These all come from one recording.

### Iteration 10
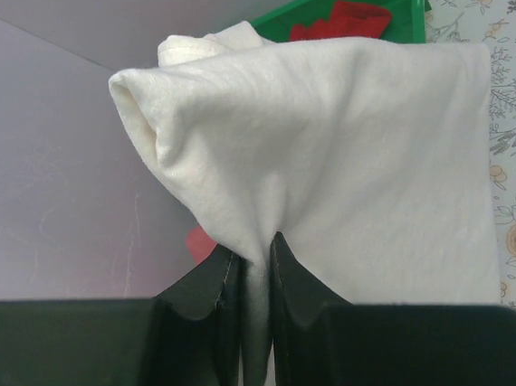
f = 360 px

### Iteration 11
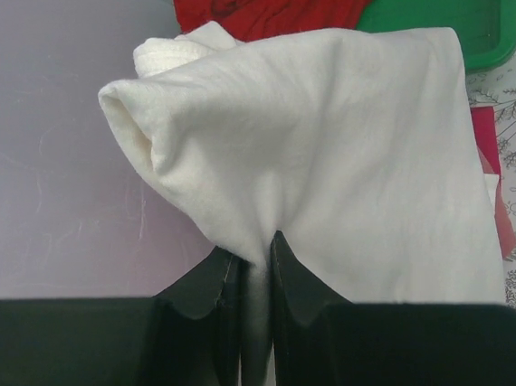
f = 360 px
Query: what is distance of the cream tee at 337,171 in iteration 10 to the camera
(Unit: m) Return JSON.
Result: {"value_m": 0.160}
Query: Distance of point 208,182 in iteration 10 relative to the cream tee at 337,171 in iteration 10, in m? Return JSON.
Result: {"value_m": 0.072}
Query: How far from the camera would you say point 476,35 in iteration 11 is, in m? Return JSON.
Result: {"value_m": 0.324}
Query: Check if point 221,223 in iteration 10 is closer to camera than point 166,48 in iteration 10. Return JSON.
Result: {"value": true}
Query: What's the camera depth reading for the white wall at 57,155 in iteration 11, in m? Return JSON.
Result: {"value_m": 0.355}
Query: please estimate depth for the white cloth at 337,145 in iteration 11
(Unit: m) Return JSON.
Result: {"value_m": 0.165}
